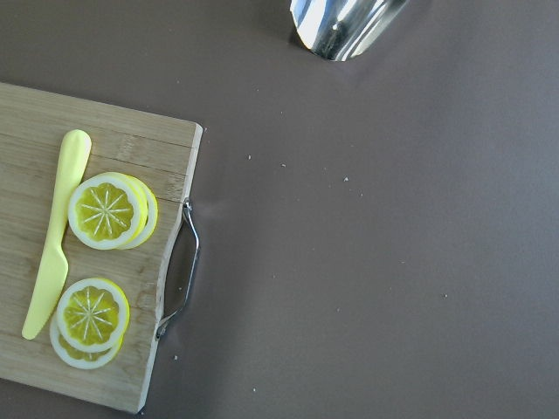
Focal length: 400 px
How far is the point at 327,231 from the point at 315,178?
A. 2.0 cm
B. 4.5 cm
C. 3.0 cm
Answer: B
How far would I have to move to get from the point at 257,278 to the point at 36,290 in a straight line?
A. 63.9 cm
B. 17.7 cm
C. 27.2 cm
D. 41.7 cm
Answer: B
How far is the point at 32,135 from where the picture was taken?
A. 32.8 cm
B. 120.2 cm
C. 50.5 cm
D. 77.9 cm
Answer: A
